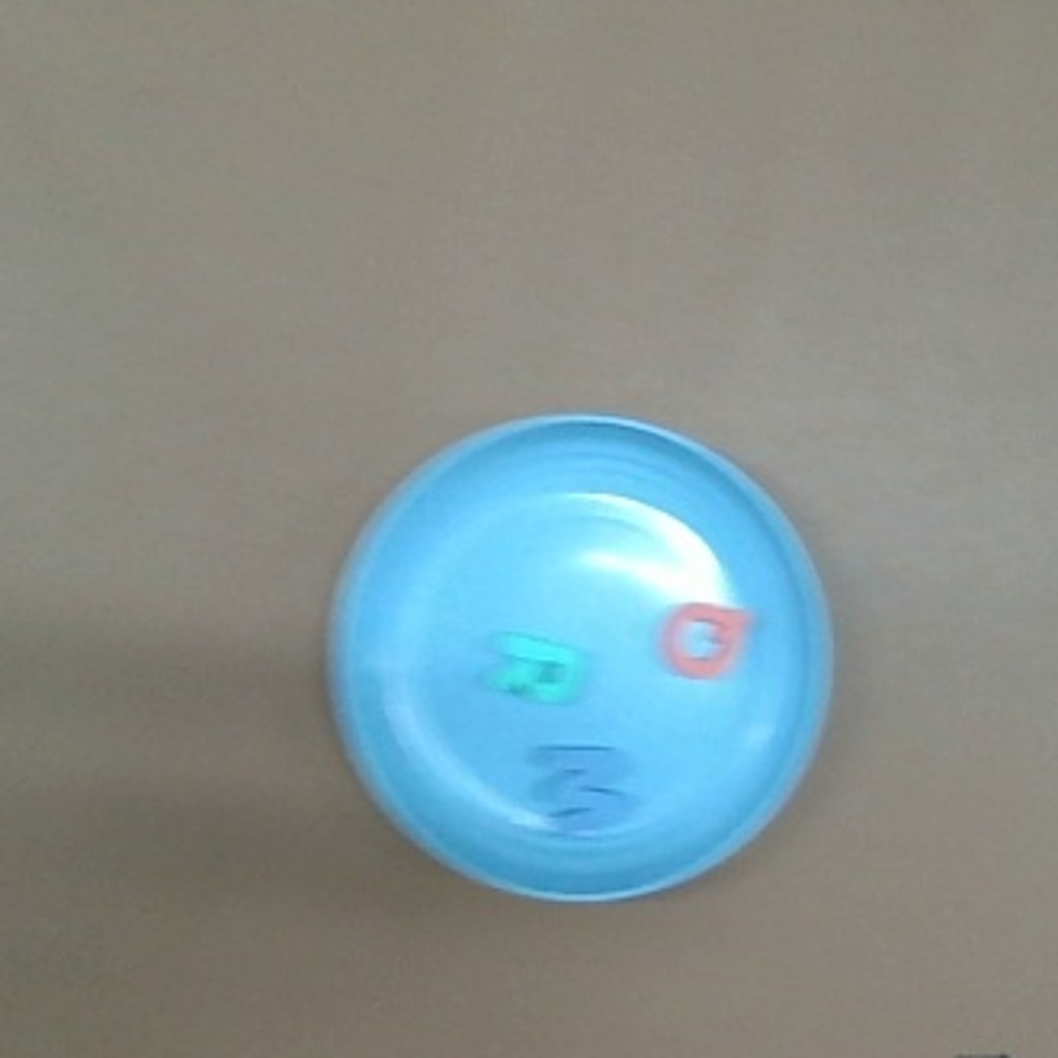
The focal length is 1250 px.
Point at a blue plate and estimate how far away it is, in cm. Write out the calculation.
Pixel: (578, 620)
Edge pixels: (331, 658), (831, 658)
Apparent size = 831 - 331 = 500 px
True size ≈ 20.3 cm
Distance from the camera = focal length · true size / apparent size = 1250 · 20.3 / 500 = 50.8 cm
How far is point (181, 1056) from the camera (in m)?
0.527
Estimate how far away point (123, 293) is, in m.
0.512
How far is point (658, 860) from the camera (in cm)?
51.5
